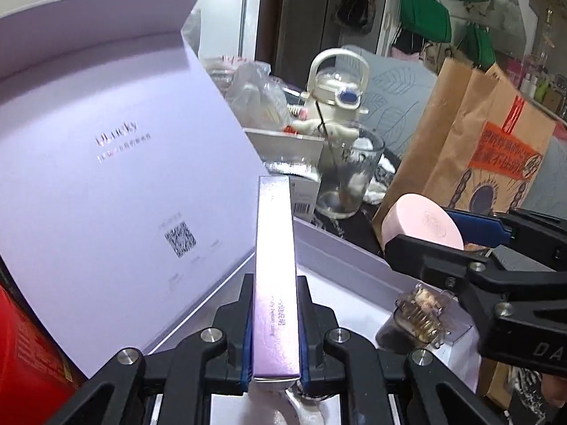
**Question:** Along the horizontal axis of the image, is the box lid left or right of the open lilac gift box at (344, 262)?
**Answer:** left

**Question:** On the image's horizontal axis, does the flat purple palette box at (275, 267) fall left or right of the box lid?
**Answer:** right

**Question:** How does the flat purple palette box at (275, 267) compare with the box lid in distance from the camera? Answer farther or closer.
**Answer:** closer

**Question:** To get the flat purple palette box at (275, 267) over to the open lilac gift box at (344, 262), would it have to move closer to the camera or farther from the camera?
**Answer:** farther

**Question:** Is the flat purple palette box at (275, 267) narrow enough to fit between the fingers when they open to 1 inch? Yes or no?
**Answer:** yes

**Question:** in the picture, is the box lid down or up relative to the open lilac gift box at (344, 262)?
**Answer:** up

